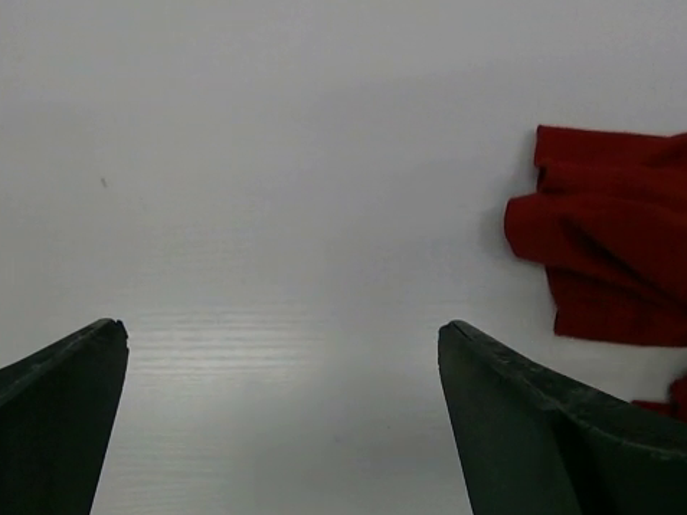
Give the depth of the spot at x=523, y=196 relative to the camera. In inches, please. 13.2 in
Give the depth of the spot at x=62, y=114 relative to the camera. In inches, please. 13.0 in
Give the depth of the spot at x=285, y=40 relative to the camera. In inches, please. 13.7 in
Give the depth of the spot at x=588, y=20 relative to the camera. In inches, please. 14.3 in
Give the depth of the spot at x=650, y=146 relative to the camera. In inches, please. 13.3 in
